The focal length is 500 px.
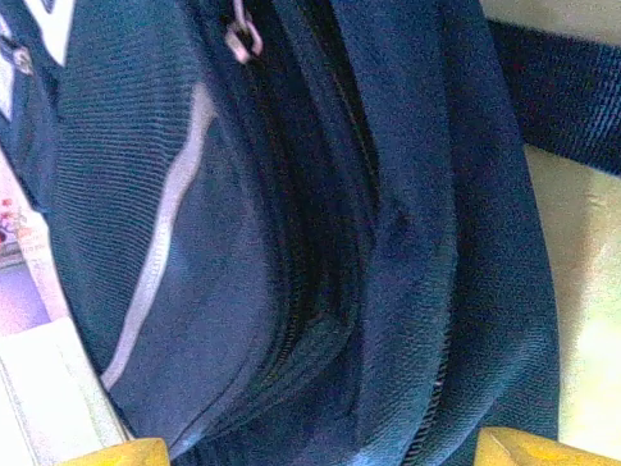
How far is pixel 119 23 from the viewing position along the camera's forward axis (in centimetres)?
16.7

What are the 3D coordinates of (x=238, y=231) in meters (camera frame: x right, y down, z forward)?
(-0.021, 0.000, 0.146)

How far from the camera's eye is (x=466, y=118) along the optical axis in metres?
0.113

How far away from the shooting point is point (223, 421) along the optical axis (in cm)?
18.2

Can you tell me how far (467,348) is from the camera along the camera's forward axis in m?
0.124

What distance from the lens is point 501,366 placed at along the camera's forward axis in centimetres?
12.3

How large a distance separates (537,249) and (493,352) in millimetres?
28

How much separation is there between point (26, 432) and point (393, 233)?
49.7 cm

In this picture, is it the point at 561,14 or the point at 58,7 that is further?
the point at 58,7

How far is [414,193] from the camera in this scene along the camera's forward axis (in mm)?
106

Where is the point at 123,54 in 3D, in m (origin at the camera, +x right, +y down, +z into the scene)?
(-0.063, -0.060, 0.171)

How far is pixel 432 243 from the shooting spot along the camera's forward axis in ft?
0.351

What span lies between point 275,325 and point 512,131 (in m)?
0.081

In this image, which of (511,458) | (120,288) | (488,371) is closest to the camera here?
(511,458)

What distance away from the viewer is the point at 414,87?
103 millimetres

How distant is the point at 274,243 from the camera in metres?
0.136

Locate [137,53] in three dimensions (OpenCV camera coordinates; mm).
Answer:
(-55, -57, 162)

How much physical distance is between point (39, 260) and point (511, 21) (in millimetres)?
638

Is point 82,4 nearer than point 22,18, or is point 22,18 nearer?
point 82,4

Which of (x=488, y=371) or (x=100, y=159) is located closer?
(x=488, y=371)

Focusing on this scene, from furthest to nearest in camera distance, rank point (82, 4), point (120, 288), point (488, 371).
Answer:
1. point (120, 288)
2. point (82, 4)
3. point (488, 371)

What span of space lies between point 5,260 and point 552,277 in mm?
828

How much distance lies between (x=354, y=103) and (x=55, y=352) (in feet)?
1.668
